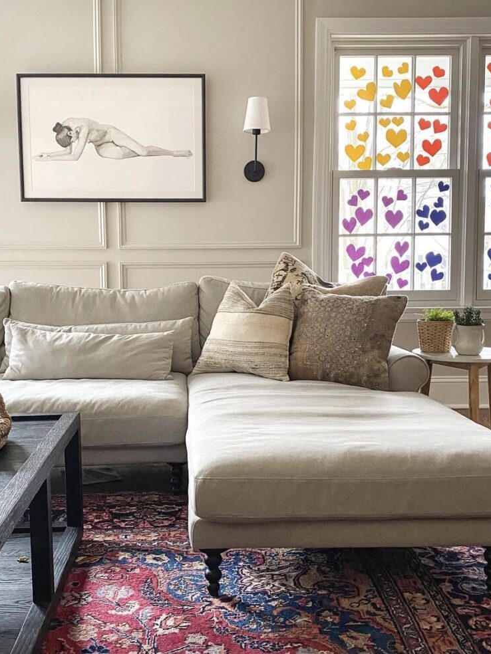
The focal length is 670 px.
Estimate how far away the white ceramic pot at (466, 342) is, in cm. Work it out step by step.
Endpoints: (452, 339), (484, 339)
Actual size ≈ 15.3 cm
Size in the image = 484 - 452 = 32 px
Distance = focal length × actual size / size in the image = 670 × 15.3 / 32 = 320.3 cm
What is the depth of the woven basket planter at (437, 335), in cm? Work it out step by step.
Endpoints: (417, 335), (451, 335)
Actual size ≈ 16.3 cm
Size in the image = 451 - 417 = 34 px
Distance = focal length × actual size / size in the image = 670 × 16.3 / 34 = 321.2 cm
